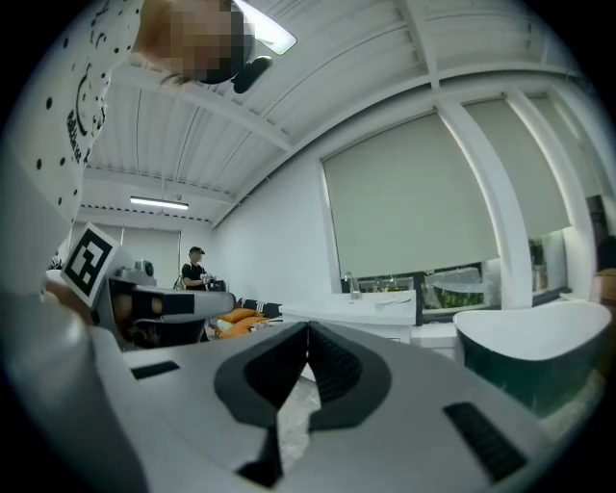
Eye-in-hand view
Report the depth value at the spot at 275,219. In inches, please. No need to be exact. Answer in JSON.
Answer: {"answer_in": 81}
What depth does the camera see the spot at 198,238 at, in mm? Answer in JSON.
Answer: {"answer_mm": 3600}
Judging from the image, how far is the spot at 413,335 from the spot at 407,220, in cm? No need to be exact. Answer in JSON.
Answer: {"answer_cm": 97}
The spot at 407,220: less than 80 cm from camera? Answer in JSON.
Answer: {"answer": false}
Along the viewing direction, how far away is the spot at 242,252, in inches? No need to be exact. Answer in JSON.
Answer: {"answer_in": 106}
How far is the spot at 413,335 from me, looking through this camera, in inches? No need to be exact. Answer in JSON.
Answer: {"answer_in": 36}
